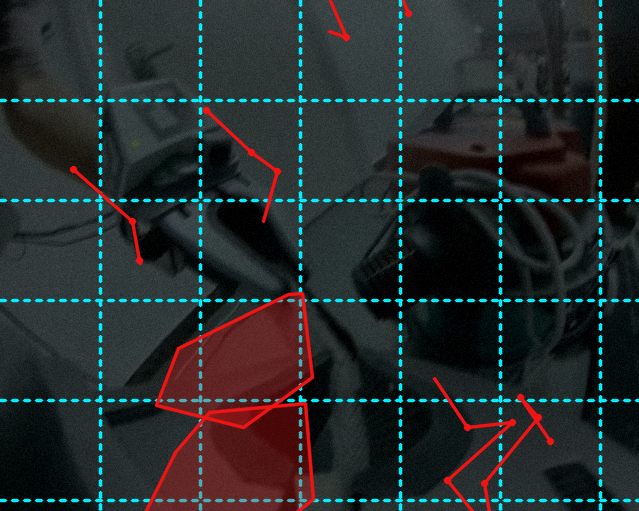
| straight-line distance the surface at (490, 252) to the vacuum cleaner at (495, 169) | 6.1 centimetres. |
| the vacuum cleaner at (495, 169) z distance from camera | 10.0 centimetres. |
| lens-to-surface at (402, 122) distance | 129.2 centimetres. |
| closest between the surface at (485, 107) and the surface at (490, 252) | The surface at (490, 252). |
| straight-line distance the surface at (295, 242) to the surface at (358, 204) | 96.3 centimetres. |
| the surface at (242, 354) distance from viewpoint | 61.9 centimetres. |
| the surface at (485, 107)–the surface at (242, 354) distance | 325.9 centimetres. |
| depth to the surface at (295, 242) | 16.5 centimetres. |
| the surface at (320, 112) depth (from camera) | 92.0 centimetres. |
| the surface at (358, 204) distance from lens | 105.9 centimetres. |
